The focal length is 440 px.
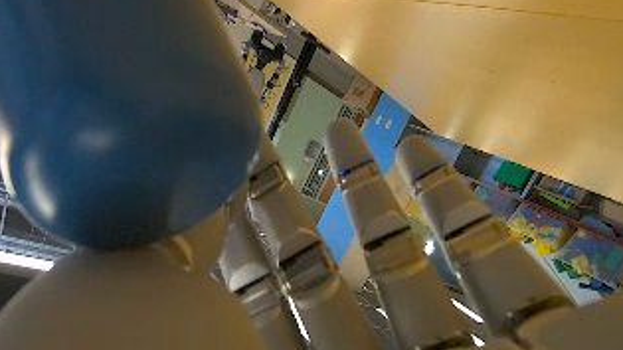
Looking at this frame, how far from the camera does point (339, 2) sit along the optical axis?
93.4 cm

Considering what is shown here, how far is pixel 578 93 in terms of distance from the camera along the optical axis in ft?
2.52

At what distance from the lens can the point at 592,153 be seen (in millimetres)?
979

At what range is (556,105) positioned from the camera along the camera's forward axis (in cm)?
84.3

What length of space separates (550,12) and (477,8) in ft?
0.33

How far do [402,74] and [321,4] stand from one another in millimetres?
267

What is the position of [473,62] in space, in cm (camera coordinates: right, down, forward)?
(27.4, -17.1, 85.9)

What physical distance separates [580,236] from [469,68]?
13.195 feet

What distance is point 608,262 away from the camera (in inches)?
164.30

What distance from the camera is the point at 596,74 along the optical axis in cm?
67.9

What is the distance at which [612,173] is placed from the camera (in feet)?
3.41

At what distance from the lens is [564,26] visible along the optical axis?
2.010 feet

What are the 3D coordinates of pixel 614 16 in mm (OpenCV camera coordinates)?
(311, -145, 546)

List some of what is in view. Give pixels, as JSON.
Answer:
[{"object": "cap", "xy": [91, 66]}]
